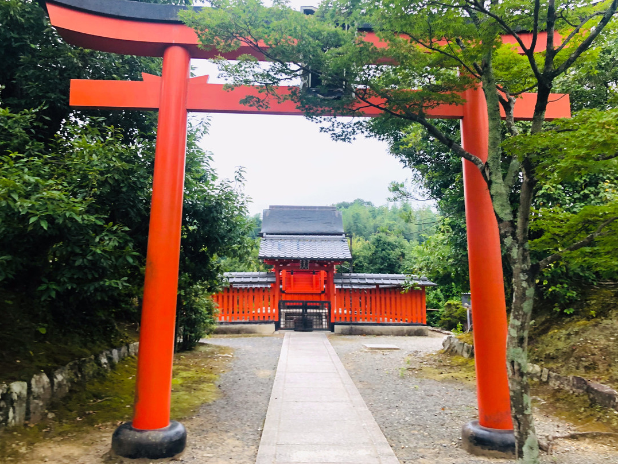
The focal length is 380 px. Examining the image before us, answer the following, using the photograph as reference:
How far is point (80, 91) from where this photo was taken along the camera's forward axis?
409 centimetres

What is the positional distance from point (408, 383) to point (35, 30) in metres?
7.81

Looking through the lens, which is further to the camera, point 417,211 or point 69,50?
point 417,211

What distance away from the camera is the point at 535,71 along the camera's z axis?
2739 mm

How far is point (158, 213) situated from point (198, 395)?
299 cm

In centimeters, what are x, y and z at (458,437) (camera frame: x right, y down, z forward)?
(156, 213, 400)

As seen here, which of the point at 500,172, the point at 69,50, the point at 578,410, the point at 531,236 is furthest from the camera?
the point at 531,236

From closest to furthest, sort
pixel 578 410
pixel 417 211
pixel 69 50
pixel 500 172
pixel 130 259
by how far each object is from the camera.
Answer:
pixel 500 172
pixel 130 259
pixel 578 410
pixel 69 50
pixel 417 211

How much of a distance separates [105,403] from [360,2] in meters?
5.00

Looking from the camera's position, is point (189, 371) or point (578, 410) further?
point (189, 371)

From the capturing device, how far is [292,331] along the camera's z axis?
13.2 m

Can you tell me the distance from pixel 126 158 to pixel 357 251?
2270cm

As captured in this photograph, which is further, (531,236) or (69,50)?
(531,236)

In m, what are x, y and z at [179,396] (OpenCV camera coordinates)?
(-1.78, 2.25, 5.26)

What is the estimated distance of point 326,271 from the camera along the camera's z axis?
1423cm

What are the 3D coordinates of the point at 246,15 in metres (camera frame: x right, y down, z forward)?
(-0.54, -1.88, 3.34)

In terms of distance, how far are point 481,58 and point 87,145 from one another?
3978 mm

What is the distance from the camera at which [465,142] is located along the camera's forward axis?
4146 mm

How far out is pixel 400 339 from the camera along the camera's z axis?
1203cm

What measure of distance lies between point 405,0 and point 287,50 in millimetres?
1010

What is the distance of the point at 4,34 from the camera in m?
5.19

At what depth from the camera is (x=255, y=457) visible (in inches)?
137

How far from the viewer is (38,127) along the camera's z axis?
5.84 metres
